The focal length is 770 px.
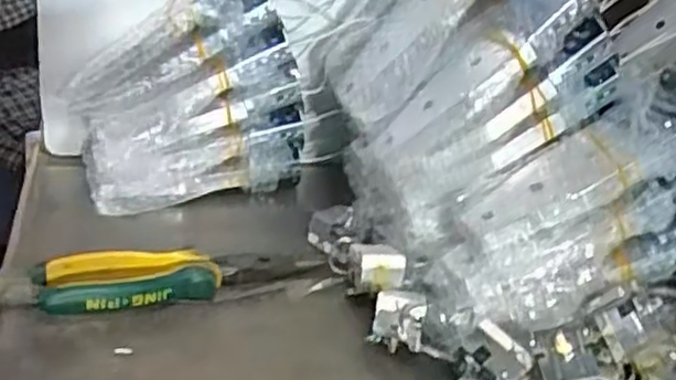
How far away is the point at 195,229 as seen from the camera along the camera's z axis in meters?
0.60

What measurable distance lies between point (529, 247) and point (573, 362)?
6.9 cm

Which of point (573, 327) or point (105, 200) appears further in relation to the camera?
point (105, 200)

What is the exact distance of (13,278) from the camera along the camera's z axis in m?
0.47

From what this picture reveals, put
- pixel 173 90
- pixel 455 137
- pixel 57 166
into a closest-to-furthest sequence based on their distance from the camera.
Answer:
pixel 455 137, pixel 173 90, pixel 57 166

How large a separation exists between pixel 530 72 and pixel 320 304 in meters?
0.20

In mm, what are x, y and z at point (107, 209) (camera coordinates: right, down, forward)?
(-175, 15, 577)

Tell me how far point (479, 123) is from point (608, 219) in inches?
3.72

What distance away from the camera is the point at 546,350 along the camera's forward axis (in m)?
0.42

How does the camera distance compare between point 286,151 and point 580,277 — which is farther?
point 286,151

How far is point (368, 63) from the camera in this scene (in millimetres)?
553

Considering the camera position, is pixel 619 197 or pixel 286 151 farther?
pixel 286 151

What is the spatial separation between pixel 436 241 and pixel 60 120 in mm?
319

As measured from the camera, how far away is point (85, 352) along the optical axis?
43.0cm

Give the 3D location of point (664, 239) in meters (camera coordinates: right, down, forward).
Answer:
(0.194, 0.029, 0.468)

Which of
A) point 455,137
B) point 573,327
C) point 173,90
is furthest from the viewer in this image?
point 173,90

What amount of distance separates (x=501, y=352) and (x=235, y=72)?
0.28 m

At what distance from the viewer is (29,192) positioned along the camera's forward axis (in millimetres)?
613

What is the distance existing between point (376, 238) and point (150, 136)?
17.9 centimetres

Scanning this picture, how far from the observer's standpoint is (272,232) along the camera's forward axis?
0.62m

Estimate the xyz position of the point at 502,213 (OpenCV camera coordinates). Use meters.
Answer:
(0.099, 0.014, 0.468)

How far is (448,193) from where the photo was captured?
494 millimetres

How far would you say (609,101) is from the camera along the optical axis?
1.645 feet
